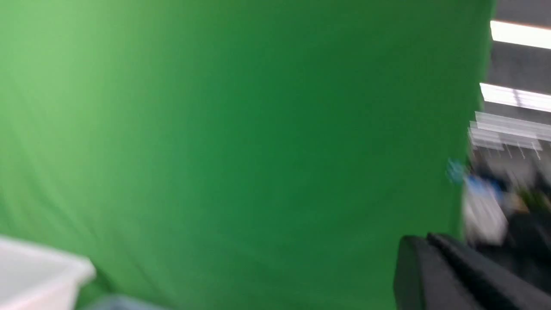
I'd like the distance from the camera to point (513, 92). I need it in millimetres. 3176
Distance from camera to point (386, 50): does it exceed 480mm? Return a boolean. true
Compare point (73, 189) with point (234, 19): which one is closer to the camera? point (234, 19)
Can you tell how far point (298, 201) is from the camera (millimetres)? 691
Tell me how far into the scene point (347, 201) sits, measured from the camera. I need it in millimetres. 674
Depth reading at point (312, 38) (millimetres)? 652
